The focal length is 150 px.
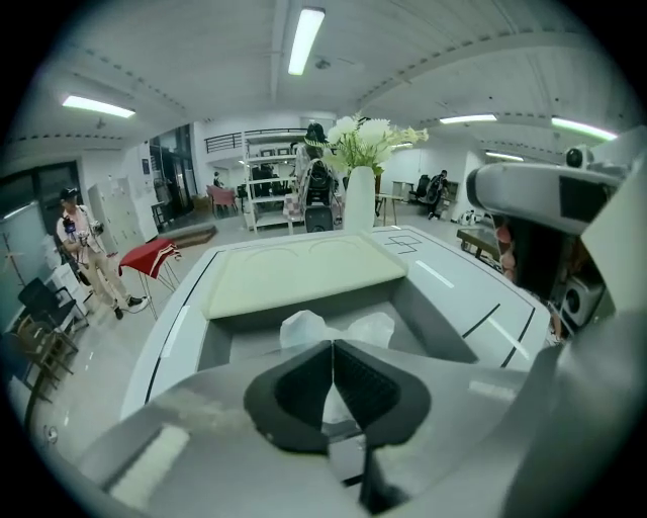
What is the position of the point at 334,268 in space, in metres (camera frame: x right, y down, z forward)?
(0.010, 0.009, 0.187)

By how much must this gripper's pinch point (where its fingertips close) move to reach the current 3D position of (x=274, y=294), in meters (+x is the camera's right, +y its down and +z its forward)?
(-0.059, -0.020, 0.037)

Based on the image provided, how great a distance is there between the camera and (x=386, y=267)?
189 millimetres

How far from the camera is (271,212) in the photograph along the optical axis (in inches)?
133.63

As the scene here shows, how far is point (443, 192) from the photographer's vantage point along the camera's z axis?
3529 mm

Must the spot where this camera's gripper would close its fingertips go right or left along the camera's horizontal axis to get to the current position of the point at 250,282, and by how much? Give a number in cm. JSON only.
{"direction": "left", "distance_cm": 9.3}

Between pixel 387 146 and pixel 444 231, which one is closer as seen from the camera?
pixel 387 146

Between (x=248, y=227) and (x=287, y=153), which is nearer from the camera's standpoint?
(x=287, y=153)

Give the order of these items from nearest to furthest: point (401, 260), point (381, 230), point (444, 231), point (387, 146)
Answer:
point (401, 260), point (387, 146), point (381, 230), point (444, 231)

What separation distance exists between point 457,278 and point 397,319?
0.708ft

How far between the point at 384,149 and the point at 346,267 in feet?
0.86

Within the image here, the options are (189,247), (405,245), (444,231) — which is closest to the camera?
(405,245)

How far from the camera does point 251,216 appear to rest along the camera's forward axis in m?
2.61

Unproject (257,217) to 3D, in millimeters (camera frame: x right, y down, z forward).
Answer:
(-1413, -917, 2927)

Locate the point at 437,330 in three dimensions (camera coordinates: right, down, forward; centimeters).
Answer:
(12.2, 7.5, 13.6)

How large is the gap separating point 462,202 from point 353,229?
5.12 meters

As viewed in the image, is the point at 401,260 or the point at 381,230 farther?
the point at 381,230

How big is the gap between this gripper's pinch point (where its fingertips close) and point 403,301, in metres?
0.12

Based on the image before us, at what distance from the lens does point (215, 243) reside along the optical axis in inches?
92.79

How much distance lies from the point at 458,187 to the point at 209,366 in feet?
17.83

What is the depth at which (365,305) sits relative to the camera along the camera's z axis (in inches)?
7.77

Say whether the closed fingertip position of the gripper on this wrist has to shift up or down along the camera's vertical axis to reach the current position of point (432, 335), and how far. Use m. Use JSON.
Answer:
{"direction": "down", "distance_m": 0.031}

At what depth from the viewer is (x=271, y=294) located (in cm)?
14.7

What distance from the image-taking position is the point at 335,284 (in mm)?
162

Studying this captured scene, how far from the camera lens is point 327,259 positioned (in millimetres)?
204

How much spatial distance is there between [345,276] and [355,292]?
0.02 m

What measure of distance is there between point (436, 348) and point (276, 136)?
120.70 inches
